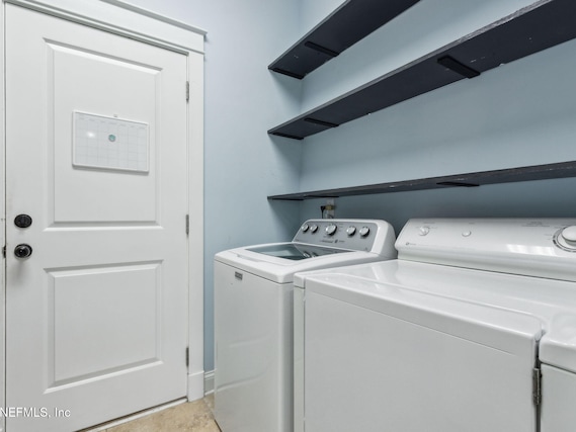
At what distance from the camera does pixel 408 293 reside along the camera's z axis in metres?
0.70

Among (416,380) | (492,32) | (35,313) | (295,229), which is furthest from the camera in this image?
(295,229)

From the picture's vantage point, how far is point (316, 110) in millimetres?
1564

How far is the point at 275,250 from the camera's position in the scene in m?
1.49

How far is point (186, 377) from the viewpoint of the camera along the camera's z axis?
1649mm

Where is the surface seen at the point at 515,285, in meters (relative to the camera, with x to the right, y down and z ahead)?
(0.62, 0.19, 0.78)

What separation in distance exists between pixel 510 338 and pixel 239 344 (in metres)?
0.99

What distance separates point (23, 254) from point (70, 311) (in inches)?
13.2

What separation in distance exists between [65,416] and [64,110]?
1476 millimetres

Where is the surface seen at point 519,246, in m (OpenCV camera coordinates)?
(0.72, 0.09, 0.90)

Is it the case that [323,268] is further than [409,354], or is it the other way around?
[323,268]

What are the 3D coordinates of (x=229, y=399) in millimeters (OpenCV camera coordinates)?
(-270, 842, 1299)

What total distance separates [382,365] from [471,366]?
0.65 feet

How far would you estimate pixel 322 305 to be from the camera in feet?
2.75

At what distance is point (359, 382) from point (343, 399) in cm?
9

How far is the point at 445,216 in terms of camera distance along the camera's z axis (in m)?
1.31

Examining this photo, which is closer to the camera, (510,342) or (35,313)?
(510,342)

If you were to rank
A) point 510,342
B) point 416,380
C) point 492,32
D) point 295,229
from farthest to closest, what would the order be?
1. point 295,229
2. point 492,32
3. point 416,380
4. point 510,342

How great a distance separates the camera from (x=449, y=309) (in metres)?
0.59

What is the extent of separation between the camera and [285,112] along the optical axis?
207 centimetres

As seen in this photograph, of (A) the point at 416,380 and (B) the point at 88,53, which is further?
(B) the point at 88,53

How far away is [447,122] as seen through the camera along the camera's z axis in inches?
50.9

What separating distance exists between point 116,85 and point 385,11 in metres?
1.43
